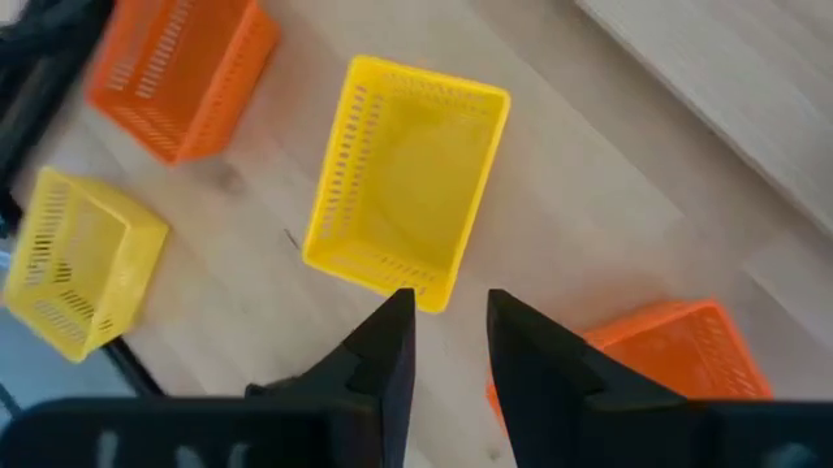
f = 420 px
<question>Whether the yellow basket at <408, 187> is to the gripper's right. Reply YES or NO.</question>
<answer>NO.</answer>
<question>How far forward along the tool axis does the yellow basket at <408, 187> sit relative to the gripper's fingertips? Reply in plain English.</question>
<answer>To be level with the yellow basket at <408, 187>, the gripper must still advance 9.1 inches.</answer>
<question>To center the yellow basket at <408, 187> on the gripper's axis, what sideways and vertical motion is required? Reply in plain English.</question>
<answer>The alignment correction needed for the yellow basket at <408, 187> in the end effector's frame is 0.7 inches left and 1.1 inches down.</answer>
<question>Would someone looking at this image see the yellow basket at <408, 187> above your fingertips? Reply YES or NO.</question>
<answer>YES.</answer>
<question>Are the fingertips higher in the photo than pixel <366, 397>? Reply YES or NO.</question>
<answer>YES.</answer>
